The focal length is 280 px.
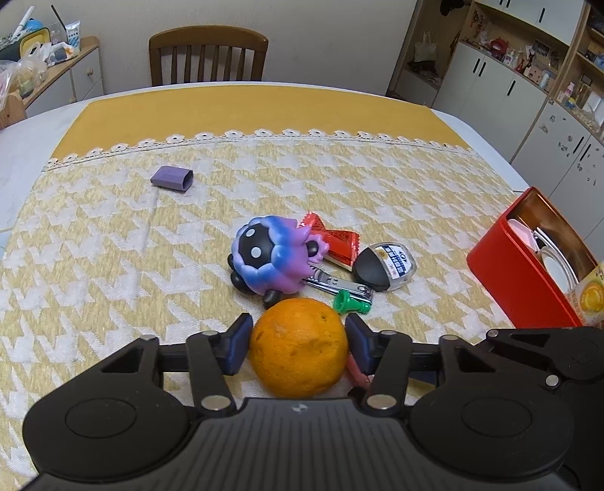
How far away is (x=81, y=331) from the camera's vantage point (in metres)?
0.145

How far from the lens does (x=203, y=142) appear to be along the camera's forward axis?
28.8 cm

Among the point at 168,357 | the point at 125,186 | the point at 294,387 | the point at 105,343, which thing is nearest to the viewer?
the point at 168,357

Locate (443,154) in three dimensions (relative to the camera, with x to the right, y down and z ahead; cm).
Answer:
(22.8, -15.4, 38.7)

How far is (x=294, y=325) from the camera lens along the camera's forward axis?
0.126 meters

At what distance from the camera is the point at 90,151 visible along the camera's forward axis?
25.5cm

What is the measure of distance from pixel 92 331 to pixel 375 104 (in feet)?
1.706

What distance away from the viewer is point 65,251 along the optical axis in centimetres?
17.6

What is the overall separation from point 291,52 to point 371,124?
83.2cm

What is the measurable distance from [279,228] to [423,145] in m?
0.330

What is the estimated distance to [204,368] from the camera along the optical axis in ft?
0.256

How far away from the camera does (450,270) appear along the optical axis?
0.238 m

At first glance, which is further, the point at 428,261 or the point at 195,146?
the point at 195,146

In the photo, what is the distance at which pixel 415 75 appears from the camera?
90.73 inches

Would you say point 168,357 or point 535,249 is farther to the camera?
point 535,249

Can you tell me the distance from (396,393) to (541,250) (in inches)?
12.88

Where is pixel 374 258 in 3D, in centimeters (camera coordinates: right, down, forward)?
(5.7, 0.5, 20.9)

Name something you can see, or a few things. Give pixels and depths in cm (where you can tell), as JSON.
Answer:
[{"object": "carton", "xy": [589, 298]}, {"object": "cluttered yellow cloth", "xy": [113, 234], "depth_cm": 19.6}]
